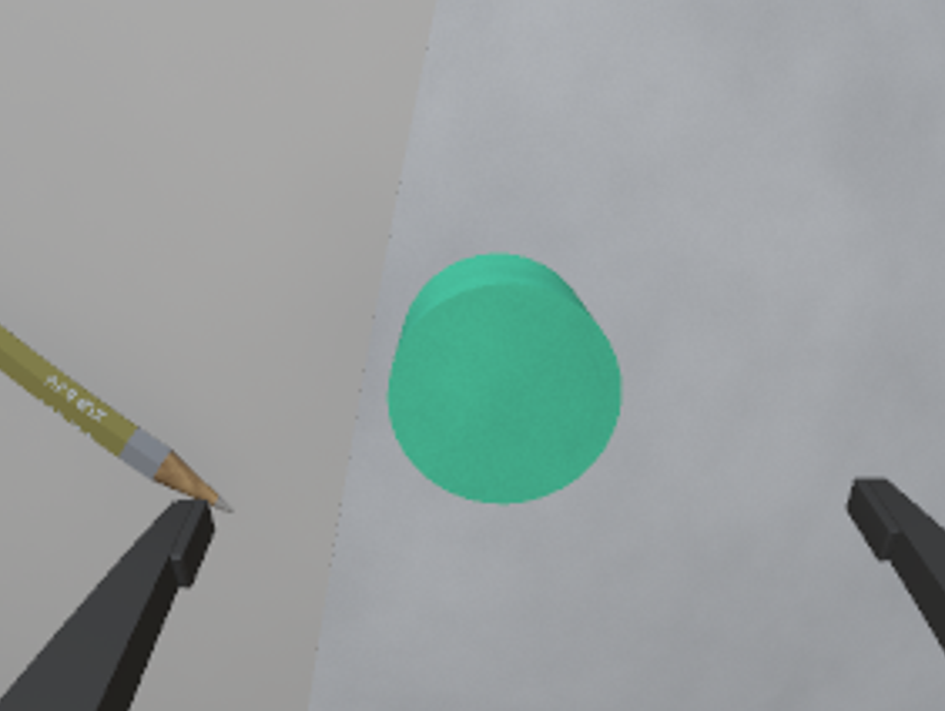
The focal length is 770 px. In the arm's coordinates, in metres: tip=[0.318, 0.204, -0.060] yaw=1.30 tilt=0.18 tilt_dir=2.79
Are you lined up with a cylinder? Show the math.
Cylinder: pixel (500, 380)
Going straight down, the gripper lands at: (526, 447)
Error right in the image: about -0.005 m
Error up in the image: about 0.013 m
Image right, in the arm's axes = (cos(yaw), sin(yaw)) = (cos(1.30), sin(1.30)) = (0.267, 0.964)
Image up, in the arm's axes = (-sin(yaw), cos(yaw)) = (-0.964, 0.267)
Move = error right * image right + error up * image up = -0.005 * (0.267, 0.964) + 0.013 * (-0.964, 0.267) = (-0.014, -0.001) m
Target = tip + move = (0.318, 0.204) + (-0.014, -0.001) = (0.304, 0.203) m
Distance to move = sqrt((-0.014)^2 + (-0.001)^2) = 0.014 m
Lined up (within 0.02 m)? 0.014 < 0.02, so yes
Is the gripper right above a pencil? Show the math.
Pencil: pixel (41, 377)
Going straight down, the gripper lands at: (526, 447)
Error right in the image: about -0.111 m
Error up in the image: about 0.006 m
Image right, in the arm's axes = (cos(yaw), sin(yaw)) = (cos(1.30), sin(1.30)) = (0.267, 0.964)
Image up, in the arm's axes = (-sin(yaw), cos(yaw)) = (-0.964, 0.267)
Move = error right * image right + error up * image up = -0.111 * (0.267, 0.964) + 0.006 * (-0.964, 0.267) = (-0.035, -0.105) m
Target = tip + move = (0.318, 0.204) + (-0.035, -0.105) = (0.283, 0.099) m
Distance to move = sqrt((-0.035)^2 + (-0.105)^2) = 0.111 m
Lined up (within 0.02 m)? 0.111 >= 0.02, so no
